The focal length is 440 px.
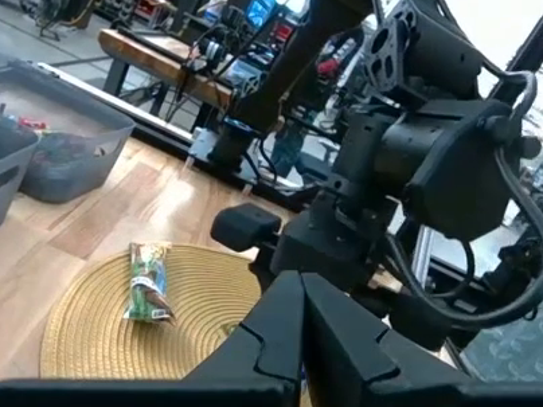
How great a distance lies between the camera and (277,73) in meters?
0.62

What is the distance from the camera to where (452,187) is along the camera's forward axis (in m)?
0.24

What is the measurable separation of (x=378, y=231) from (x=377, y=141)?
0.194 feet

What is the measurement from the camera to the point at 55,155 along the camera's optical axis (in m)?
0.40

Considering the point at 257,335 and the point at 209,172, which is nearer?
the point at 257,335

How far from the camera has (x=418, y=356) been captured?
2.50 inches

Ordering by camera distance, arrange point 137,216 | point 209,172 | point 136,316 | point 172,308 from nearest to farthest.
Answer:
point 136,316
point 172,308
point 137,216
point 209,172

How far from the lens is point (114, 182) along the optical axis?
525 mm

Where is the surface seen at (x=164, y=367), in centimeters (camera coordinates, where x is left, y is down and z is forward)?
(7.6, 11.8, 30.6)

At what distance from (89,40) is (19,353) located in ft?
12.60

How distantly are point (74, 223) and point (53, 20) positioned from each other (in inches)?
139.91

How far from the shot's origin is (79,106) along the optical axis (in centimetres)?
58.5

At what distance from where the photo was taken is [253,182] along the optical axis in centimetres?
70.9

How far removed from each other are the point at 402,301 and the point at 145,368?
0.18 metres

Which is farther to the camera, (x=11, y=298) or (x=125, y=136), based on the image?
(x=125, y=136)

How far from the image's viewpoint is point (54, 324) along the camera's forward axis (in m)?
0.29

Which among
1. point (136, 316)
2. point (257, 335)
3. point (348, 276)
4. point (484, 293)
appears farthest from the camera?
point (484, 293)

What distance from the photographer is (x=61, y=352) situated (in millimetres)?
275

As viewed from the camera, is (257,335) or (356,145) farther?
(356,145)

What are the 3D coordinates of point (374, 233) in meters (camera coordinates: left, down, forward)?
(-0.068, 0.020, 0.287)

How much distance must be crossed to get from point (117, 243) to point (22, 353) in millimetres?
161

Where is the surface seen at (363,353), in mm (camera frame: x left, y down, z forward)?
(-14, 23, 64)

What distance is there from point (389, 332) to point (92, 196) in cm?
45.0
